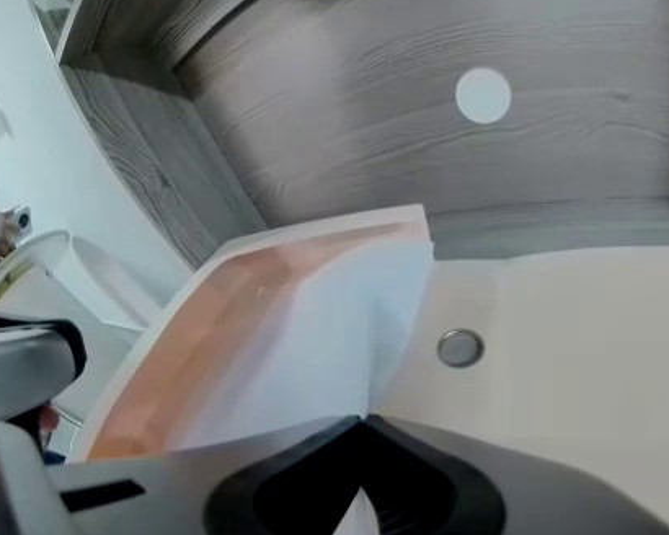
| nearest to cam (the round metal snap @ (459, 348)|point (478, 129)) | The round metal snap @ (459, 348) |
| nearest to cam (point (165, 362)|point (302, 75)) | Point (165, 362) |
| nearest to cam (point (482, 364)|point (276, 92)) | Point (482, 364) |
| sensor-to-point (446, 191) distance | 245 mm |
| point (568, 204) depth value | 188 mm |
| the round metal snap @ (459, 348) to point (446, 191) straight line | 178 mm |
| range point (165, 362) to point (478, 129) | 339 mm |
